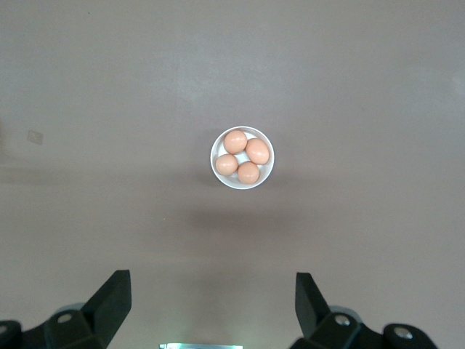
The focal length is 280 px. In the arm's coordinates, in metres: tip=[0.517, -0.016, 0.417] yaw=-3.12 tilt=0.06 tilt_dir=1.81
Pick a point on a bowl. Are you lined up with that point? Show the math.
Bowl: pixel (231, 181)
Where the gripper would land: (224, 172)
Offset right in the picture ≈ 0.014 m
Offset up in the picture ≈ -0.020 m
Picture right, in the arm's axes = (cos(yaw), sin(yaw)) = (cos(-3.12), sin(-3.12)) = (-1.000, -0.022)
Picture up, in the arm's axes = (-sin(yaw), cos(yaw)) = (0.022, -1.000)
Move = offset right × picture right + offset up × picture up = 0.014 × (-1.000, -0.022) + (-0.020) × (0.022, -1.000) = (-0.014, 0.020) m
Target = tip + move = (0.517, -0.016) + (-0.014, 0.020) = (0.503, 0.004) m
Length of the move = √((-0.014)² + 0.020²) = 0.024 m
Lined up (within 0.02 m)? 0.024 ≥ 0.02, so no
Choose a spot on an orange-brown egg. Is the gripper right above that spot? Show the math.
Orange-brown egg: pixel (248, 171)
Where the gripper would land: (224, 172)
Offset right in the picture ≈ 0.046 m
Offset up in the picture ≈ 0.001 m
Picture right, in the arm's axes = (cos(yaw), sin(yaw)) = (cos(-3.12), sin(-3.12)) = (-1.000, -0.022)
Picture up, in the arm's axes = (-sin(yaw), cos(yaw)) = (0.022, -1.000)
Move = offset right × picture right + offset up × picture up = 0.046 × (-1.000, -0.022) + 0.001 × (0.022, -1.000) = (-0.046, -0.002) m
Target = tip + move = (0.517, -0.016) + (-0.046, -0.002) = (0.471, -0.018) m
Length of the move = √((-0.046)² + (-0.002)²) = 0.046 m
Lined up (within 0.02 m)? 0.046 ≥ 0.02, so no
